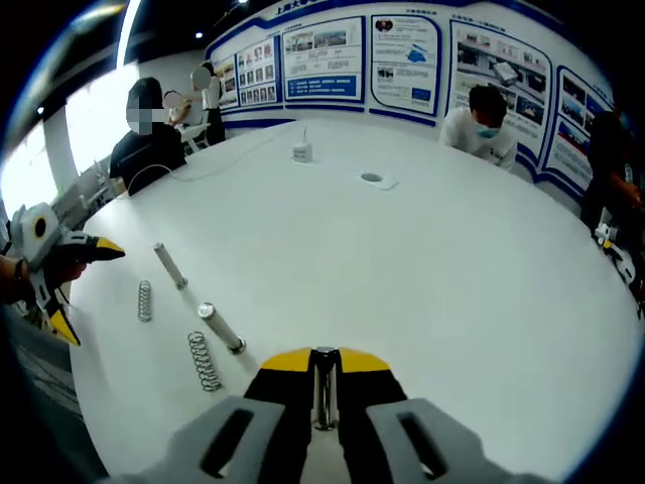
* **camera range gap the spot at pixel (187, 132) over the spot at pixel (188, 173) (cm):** 106.1
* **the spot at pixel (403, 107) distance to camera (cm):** 159.0
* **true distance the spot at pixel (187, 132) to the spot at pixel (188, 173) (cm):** 172.4
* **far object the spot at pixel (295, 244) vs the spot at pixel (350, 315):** spot at pixel (295, 244)
